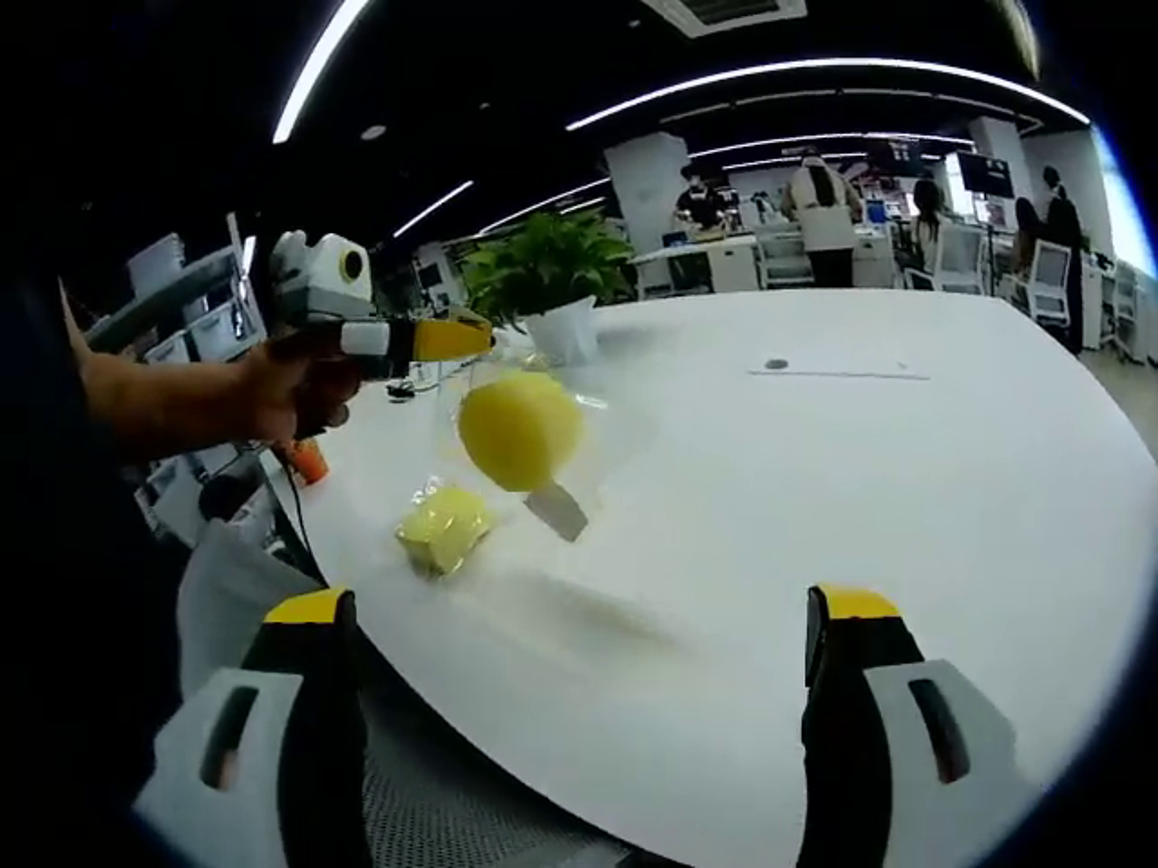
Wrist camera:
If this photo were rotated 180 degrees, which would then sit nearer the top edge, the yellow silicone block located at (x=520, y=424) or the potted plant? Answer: the yellow silicone block
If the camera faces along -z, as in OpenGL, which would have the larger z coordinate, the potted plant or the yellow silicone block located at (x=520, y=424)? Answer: the yellow silicone block
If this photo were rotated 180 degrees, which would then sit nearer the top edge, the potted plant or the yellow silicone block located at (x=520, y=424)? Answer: the yellow silicone block
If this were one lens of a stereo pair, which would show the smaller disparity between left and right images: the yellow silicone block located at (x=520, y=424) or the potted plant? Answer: the potted plant
